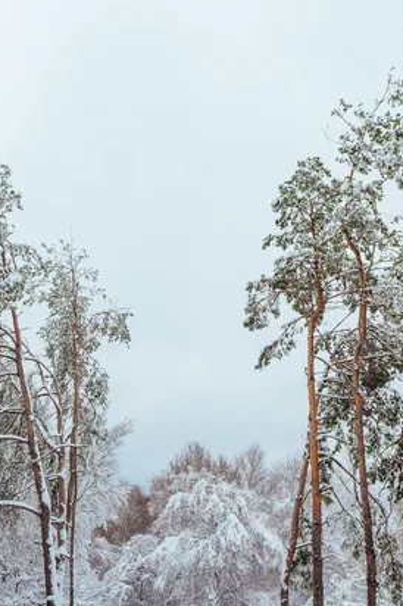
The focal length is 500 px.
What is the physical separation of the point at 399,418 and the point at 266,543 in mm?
12277

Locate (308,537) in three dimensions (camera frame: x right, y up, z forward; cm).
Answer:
(269, -594, 1236)

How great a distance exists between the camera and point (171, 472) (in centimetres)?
2992

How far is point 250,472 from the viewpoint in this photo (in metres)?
29.7

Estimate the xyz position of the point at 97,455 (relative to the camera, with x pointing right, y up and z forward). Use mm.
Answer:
(-3660, -5376, 17144)

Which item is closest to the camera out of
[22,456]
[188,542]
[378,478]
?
[378,478]

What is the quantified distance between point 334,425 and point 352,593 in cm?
1139

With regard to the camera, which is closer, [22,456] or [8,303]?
[8,303]

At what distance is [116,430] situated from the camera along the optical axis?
61.0 ft

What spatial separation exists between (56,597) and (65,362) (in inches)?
233

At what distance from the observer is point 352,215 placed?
32.9 ft

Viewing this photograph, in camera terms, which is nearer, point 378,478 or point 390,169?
point 390,169

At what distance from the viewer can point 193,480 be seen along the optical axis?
24.3 m

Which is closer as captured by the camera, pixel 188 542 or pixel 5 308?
pixel 5 308

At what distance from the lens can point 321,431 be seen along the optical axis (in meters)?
11.4

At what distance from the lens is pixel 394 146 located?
297 inches

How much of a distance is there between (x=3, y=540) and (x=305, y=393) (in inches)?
407

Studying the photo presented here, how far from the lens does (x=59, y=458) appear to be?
42.9ft

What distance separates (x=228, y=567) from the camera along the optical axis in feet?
67.9

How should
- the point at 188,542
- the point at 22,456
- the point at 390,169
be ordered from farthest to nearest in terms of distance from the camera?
the point at 188,542, the point at 22,456, the point at 390,169

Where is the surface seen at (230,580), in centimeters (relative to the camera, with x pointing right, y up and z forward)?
(125, -1208, 2098)

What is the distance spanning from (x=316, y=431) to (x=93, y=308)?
7.25 m

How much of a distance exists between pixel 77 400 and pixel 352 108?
9288 mm
